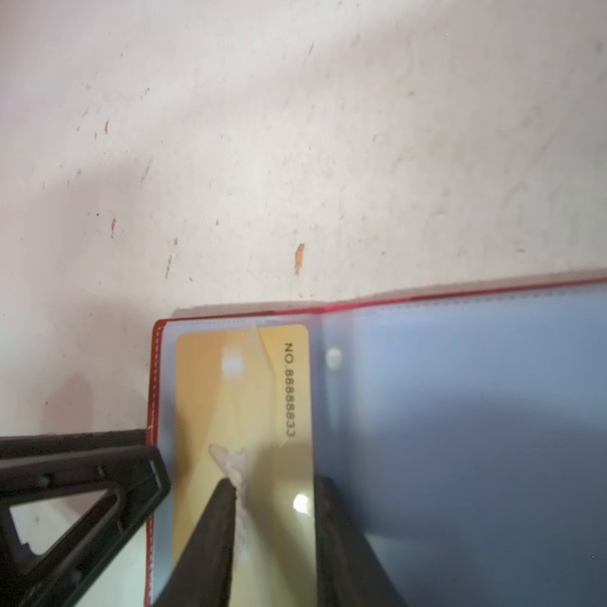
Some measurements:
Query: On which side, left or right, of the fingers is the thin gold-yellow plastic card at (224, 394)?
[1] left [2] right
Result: 1
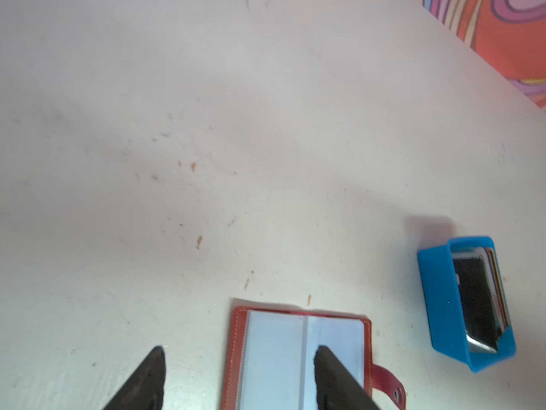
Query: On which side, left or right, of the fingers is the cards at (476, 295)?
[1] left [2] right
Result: 2
